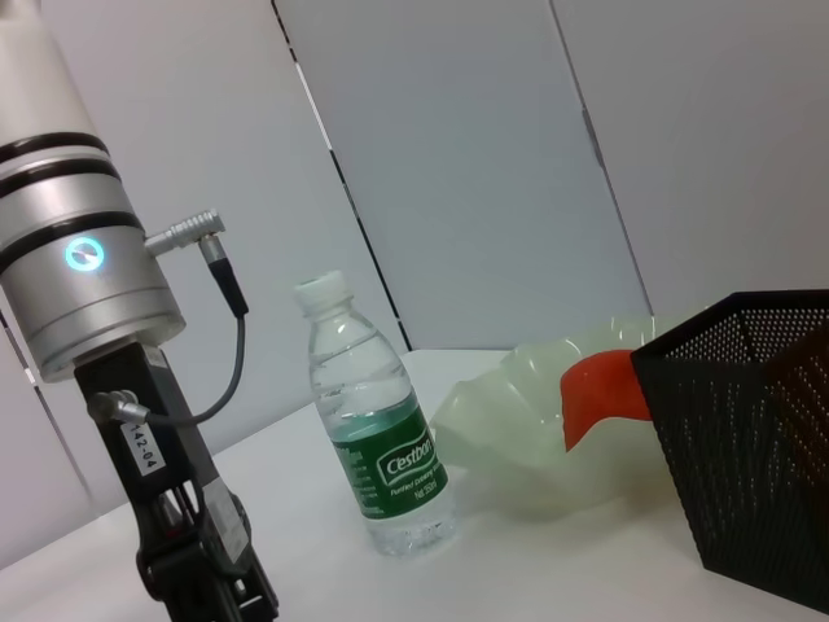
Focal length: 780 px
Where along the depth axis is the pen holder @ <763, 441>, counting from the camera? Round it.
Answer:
It's roughly 30 cm from the lens.
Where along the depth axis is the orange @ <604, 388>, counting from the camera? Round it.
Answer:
It's roughly 46 cm from the lens.
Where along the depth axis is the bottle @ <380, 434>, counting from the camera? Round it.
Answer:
It's roughly 46 cm from the lens.
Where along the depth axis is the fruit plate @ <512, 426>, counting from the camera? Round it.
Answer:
It's roughly 56 cm from the lens.
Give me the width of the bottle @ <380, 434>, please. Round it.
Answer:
That'd be about 6 cm.
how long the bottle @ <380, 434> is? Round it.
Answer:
It comes to about 18 cm.
